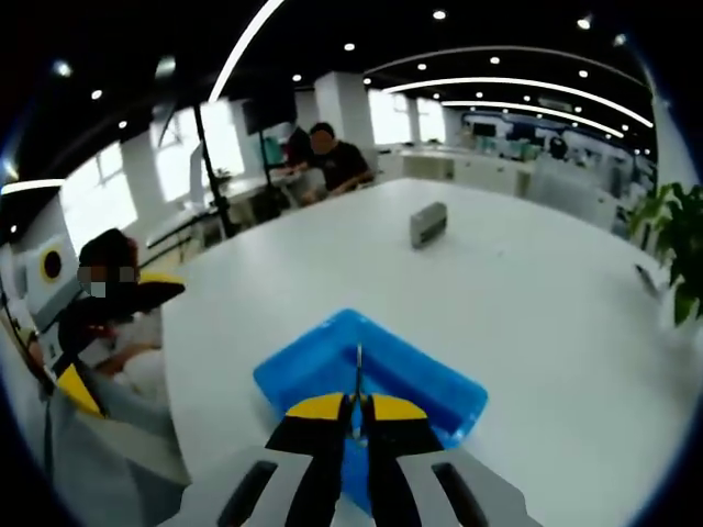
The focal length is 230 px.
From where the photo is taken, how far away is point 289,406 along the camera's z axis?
0.671 ft

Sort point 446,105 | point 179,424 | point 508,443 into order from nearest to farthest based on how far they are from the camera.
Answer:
point 508,443 < point 179,424 < point 446,105

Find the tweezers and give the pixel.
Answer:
[358, 372]

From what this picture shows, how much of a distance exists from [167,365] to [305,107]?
15.873 feet

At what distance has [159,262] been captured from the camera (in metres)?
2.766

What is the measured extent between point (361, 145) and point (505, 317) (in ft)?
13.241

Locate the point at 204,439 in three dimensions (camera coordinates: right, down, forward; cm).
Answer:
(-16.2, 17.1, 17.0)

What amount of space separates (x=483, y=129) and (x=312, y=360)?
5.397 meters

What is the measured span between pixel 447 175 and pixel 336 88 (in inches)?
87.96

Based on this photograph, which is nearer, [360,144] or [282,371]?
[282,371]

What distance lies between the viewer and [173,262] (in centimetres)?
263.7

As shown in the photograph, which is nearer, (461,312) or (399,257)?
(461,312)

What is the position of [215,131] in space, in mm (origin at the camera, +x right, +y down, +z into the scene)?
(-2334, -2534, 2790)

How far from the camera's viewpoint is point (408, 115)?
4552 mm

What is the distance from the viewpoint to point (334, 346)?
0.247 meters

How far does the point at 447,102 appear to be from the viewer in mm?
4691

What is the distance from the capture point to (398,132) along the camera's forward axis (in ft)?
15.069

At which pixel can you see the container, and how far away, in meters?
[428, 379], 0.183 meters

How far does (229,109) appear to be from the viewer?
273.5 centimetres
